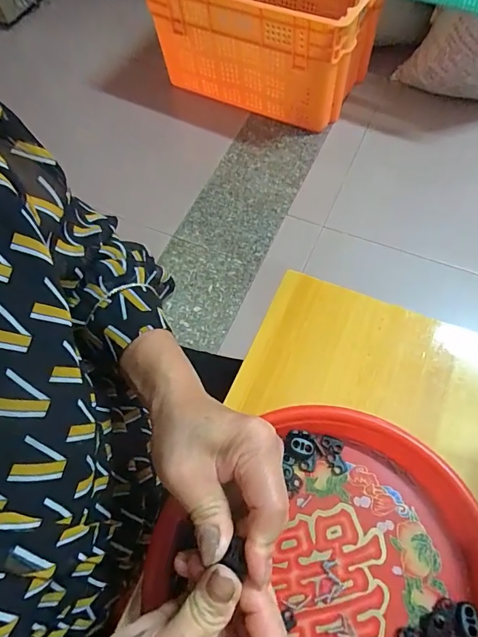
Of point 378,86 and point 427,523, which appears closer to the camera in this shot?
point 427,523

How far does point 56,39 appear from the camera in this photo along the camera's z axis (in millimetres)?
1533

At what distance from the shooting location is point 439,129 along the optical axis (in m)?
1.244

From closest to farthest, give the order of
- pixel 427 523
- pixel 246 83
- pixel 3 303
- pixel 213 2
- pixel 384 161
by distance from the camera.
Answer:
pixel 3 303, pixel 427 523, pixel 213 2, pixel 246 83, pixel 384 161

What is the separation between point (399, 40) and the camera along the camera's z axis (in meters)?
1.325

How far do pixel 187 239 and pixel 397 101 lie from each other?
32.63 inches

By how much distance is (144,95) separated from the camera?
1.477 meters

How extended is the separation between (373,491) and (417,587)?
0.066 m

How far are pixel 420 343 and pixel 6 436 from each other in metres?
0.317

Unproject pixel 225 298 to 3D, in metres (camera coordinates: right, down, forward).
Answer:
(-0.030, -0.050, 0.989)

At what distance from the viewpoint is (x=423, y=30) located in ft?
4.032

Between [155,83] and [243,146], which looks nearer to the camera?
[243,146]

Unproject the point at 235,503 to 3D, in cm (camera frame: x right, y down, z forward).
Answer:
(-0.1, 10.8, 24.4)

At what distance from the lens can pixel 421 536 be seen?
299 millimetres

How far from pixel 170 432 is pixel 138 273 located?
0.148 meters

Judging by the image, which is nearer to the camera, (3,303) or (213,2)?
(3,303)

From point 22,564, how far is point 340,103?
1.315 meters

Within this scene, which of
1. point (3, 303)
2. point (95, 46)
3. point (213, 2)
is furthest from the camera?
point (95, 46)

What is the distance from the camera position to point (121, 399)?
367 mm

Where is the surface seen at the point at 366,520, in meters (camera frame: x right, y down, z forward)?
(0.097, 0.151, 0.307)

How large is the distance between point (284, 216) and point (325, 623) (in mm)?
932

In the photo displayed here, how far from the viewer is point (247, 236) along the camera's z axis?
106.5 cm

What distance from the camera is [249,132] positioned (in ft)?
4.127
